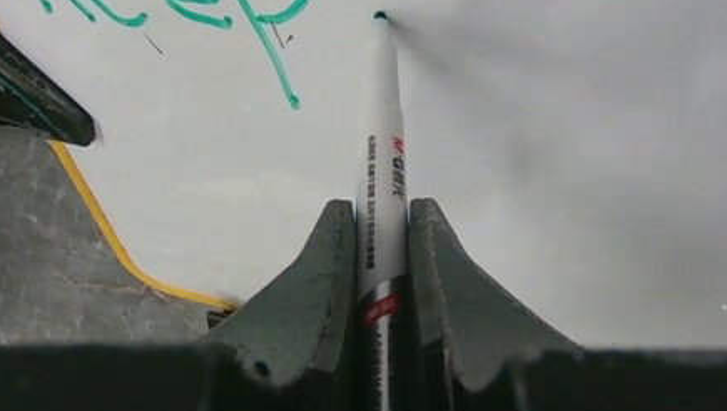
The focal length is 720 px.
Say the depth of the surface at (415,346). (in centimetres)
10.2 cm
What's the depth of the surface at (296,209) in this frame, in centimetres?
24.7 cm
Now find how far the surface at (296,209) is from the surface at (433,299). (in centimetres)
15.6 cm
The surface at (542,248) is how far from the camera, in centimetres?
21.8 cm
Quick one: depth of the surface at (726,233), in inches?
7.4 in
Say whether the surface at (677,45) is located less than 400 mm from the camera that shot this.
yes
